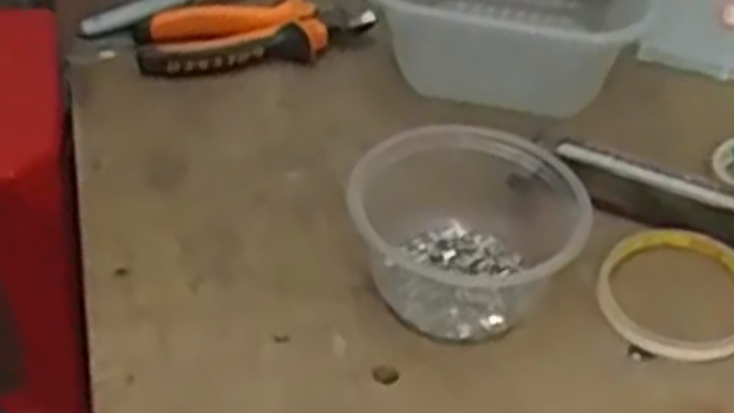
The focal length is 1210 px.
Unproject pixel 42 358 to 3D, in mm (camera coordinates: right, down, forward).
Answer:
(-316, 148, 1164)

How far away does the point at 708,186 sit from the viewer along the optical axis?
0.644m

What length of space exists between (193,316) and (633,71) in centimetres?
31.8

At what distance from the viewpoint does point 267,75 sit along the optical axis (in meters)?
0.737

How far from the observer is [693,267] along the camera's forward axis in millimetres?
629

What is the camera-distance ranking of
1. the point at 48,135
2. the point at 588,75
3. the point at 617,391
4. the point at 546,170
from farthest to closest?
the point at 48,135
the point at 588,75
the point at 546,170
the point at 617,391

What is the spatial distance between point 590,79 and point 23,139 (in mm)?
540

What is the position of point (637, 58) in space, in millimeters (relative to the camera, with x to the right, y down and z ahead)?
(166, -91, 744)

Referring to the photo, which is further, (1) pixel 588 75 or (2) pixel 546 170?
(1) pixel 588 75

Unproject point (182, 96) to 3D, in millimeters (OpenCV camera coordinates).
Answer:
(-110, -66, 718)

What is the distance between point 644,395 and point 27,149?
2.125 ft

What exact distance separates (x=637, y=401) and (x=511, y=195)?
5.18 inches

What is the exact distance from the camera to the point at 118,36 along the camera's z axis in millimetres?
748

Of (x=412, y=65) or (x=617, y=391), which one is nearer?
(x=617, y=391)

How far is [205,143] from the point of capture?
26.54 inches

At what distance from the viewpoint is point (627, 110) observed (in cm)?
72.9

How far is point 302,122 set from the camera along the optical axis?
2.354ft

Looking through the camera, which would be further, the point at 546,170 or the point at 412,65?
the point at 412,65

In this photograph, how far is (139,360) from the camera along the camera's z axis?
0.573m

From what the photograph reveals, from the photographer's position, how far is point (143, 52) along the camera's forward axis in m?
0.740

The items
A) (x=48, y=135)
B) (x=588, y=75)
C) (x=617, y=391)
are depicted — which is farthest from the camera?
(x=48, y=135)

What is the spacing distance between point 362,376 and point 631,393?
0.416ft

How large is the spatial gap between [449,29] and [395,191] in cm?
12.2
